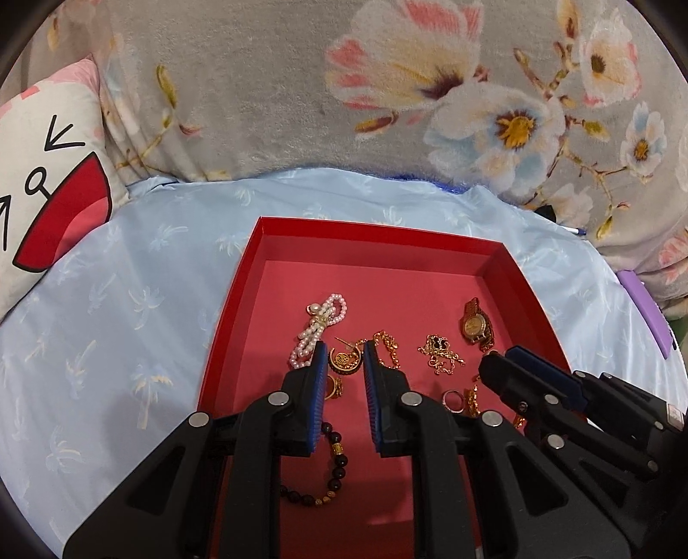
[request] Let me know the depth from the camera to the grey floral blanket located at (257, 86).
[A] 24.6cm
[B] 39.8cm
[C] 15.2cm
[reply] A
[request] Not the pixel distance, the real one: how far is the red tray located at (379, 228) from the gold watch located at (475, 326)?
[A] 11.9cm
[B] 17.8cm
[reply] A
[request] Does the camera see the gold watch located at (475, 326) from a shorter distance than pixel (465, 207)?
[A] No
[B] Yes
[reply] B
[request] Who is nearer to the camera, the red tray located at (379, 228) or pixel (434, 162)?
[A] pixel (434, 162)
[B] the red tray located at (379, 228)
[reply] B
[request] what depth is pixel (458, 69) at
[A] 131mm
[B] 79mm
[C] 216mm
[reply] C
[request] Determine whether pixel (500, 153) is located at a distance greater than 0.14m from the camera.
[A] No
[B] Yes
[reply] B
